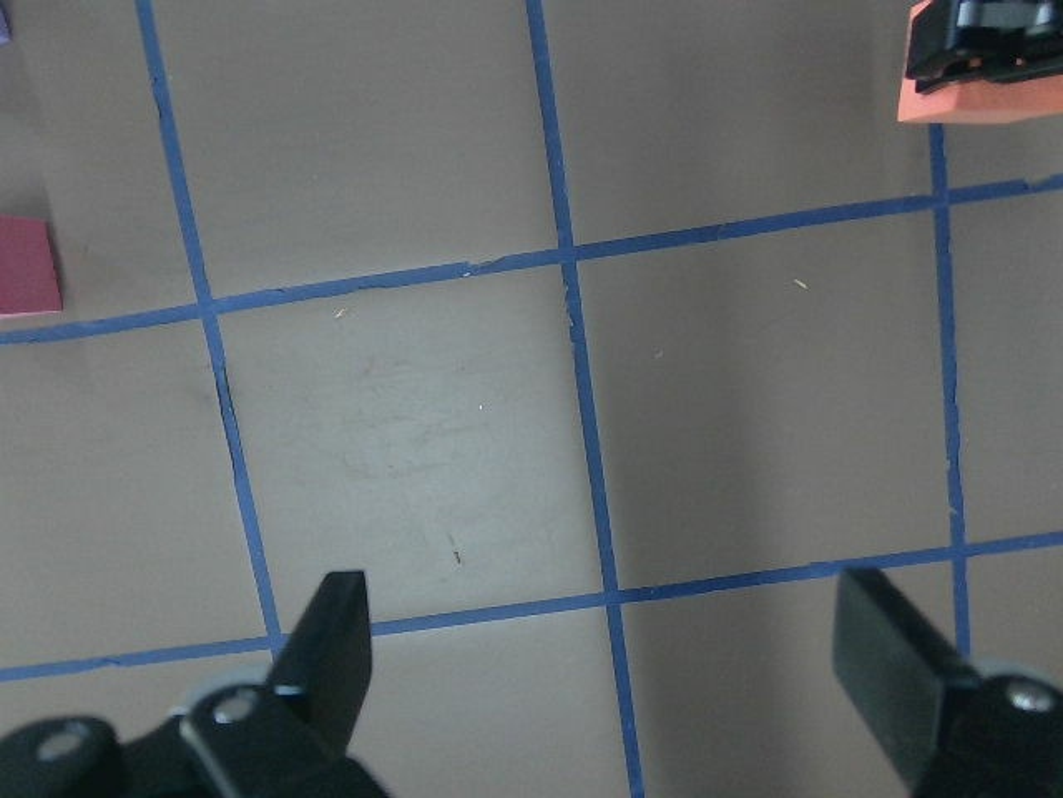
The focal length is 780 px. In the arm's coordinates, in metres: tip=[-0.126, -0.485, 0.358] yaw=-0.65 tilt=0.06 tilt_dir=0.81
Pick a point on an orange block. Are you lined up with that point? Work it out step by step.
Orange block: at (980, 100)
Where the gripper would land: (572, 377)
Gap right in the image ≈ 0.188 m
Gap up in the image ≈ 0.142 m
Image right, in the arm's axes = (cos(yaw), sin(yaw)) = (cos(-0.65), sin(-0.65)) = (0.796, -0.605)
Image up, in the arm's axes = (-sin(yaw), cos(yaw)) = (0.605, 0.796)
Move = gap right * image right + gap up * image up = 0.188 * (0.796, -0.605) + 0.142 * (0.605, 0.796) = (0.236, -0.001) m
Target = tip + move = (-0.126, -0.485) + (0.236, -0.001) = (0.110, -0.486) m
Length of the move = sqrt(0.236^2 + (-0.001)^2) = 0.236 m
Lined up (within 0.02 m)? 0.236 >= 0.02, so no
